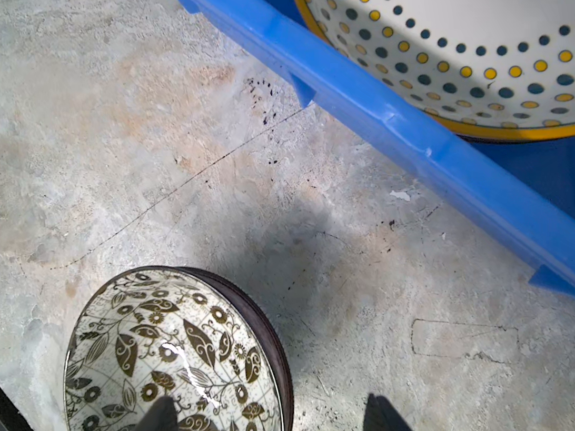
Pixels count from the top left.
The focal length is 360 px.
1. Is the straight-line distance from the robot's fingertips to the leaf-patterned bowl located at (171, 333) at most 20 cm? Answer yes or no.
yes
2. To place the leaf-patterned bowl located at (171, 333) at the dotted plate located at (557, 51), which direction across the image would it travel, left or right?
right
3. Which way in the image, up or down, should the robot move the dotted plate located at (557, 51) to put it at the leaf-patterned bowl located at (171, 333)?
down
